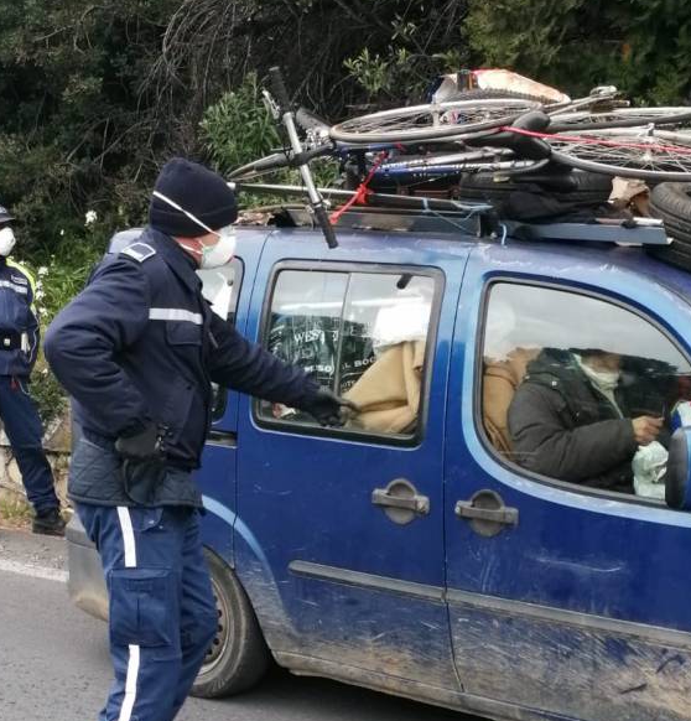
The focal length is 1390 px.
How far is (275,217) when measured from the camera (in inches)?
205

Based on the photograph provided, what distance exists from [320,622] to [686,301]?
1.67 meters

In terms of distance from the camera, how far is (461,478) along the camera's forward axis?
4.34 m

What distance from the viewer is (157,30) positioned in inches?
456

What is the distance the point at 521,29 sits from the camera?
9.06 metres

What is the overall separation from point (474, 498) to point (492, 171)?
1099 mm

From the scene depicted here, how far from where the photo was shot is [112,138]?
12.0 metres

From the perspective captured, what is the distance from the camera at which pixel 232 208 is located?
4.10m

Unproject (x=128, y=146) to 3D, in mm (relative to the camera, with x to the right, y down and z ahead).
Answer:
(-1844, -1811, 11836)

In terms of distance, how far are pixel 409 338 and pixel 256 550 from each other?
3.09 feet

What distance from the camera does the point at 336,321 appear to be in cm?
480

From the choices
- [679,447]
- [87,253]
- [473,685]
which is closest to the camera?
[679,447]

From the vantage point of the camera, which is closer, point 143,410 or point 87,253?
point 143,410

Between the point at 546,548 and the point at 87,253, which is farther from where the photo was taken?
the point at 87,253

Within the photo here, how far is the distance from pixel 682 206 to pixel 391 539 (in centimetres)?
139

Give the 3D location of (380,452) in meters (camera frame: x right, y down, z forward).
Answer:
(0.12, 0.30, 4.53)

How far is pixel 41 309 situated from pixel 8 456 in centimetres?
173

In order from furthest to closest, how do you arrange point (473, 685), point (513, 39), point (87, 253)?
point (87, 253), point (513, 39), point (473, 685)

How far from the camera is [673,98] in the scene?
8.70m

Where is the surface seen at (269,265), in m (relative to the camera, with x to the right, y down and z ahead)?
(-0.27, -0.34, 5.01)

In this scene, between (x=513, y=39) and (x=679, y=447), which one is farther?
(x=513, y=39)

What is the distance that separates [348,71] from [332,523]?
6442 mm

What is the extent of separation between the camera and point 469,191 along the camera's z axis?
188 inches
